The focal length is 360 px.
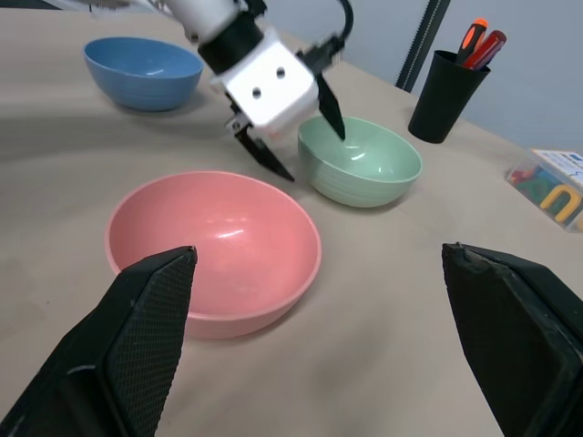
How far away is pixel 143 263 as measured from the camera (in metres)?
0.082

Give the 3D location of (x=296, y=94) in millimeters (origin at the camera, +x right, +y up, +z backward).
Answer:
(7, 85, -248)

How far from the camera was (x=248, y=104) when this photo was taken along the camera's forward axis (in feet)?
0.844

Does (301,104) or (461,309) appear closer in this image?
(461,309)

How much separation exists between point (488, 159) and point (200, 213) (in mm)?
479

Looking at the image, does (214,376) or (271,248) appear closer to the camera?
(214,376)

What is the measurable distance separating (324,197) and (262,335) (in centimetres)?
17.4

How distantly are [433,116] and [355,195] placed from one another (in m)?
0.270

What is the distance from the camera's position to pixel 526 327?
0.065m

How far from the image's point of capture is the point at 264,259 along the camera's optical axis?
0.903 feet

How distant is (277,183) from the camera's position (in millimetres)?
367

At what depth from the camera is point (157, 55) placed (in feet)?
1.535

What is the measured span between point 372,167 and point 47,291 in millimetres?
319

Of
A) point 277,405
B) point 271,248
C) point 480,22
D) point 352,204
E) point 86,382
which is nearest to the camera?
point 86,382

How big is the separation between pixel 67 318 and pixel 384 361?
0.203 m

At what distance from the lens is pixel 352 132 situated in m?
0.406

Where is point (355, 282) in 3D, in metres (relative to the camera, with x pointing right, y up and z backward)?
(0.056, -0.053, -0.288)

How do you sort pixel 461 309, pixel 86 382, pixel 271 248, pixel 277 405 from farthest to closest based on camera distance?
pixel 271 248 > pixel 277 405 > pixel 461 309 > pixel 86 382

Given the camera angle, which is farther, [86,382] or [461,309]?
[461,309]

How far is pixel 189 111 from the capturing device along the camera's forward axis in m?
0.447

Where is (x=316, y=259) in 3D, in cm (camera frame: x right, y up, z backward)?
(1.9, -2.6, -22.0)

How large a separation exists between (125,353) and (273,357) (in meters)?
0.177

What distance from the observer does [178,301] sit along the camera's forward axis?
0.088 m
